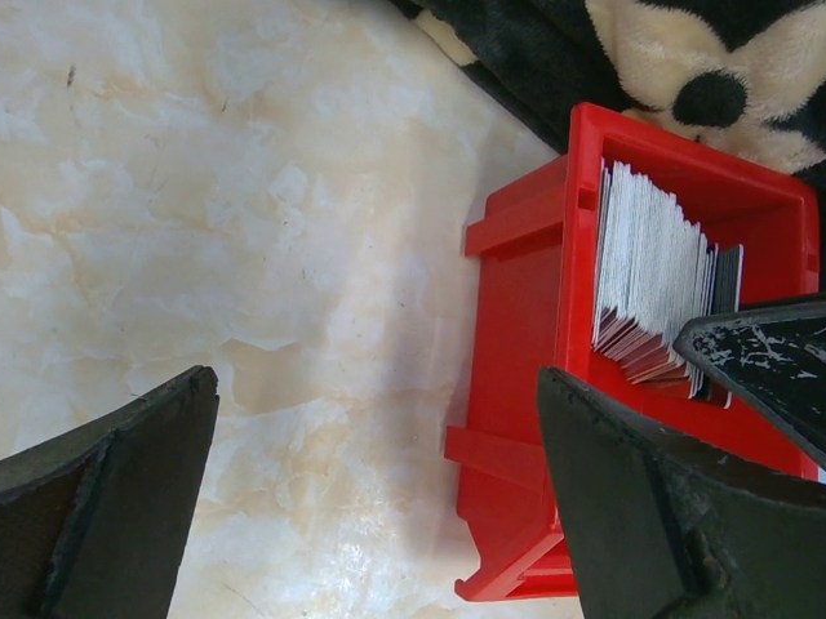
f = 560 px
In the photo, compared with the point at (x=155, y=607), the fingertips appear higher.
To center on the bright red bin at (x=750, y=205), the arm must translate right.
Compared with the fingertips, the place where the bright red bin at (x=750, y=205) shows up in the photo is higher.
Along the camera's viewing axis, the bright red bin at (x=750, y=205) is 9.0 inches out.
